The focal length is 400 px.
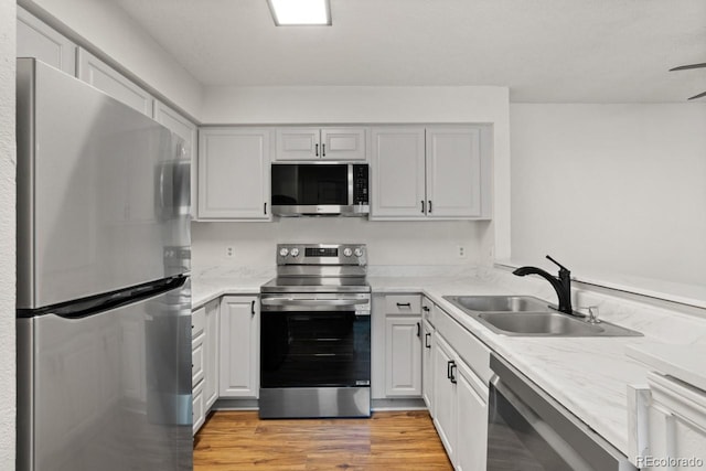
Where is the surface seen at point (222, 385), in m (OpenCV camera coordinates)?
(-0.90, 1.03, 2.71)

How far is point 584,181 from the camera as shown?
345 cm

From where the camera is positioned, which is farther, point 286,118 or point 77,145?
point 286,118

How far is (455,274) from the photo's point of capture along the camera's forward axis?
3316 mm

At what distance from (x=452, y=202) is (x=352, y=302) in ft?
3.67

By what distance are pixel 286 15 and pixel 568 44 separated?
5.46 feet

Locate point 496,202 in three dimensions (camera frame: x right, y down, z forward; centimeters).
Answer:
(110, -25, 303)

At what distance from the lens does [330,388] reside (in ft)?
8.66

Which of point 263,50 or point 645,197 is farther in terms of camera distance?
point 645,197

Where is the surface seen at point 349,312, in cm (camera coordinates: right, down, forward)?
(-3, 52, 265)

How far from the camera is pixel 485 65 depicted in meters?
2.63

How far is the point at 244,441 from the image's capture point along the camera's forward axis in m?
2.37

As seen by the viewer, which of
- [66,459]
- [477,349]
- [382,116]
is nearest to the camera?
[66,459]

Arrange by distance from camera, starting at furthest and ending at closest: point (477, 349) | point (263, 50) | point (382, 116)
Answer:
point (382, 116)
point (263, 50)
point (477, 349)

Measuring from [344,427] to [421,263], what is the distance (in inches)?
56.7

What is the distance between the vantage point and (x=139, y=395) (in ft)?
3.44

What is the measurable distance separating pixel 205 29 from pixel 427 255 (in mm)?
2270

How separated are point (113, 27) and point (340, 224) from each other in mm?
1993

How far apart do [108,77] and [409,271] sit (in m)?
2.43

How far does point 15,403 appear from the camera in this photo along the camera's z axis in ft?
2.35

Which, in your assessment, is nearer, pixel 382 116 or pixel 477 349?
pixel 477 349

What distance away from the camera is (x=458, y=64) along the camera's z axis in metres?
2.61

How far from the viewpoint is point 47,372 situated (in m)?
0.75
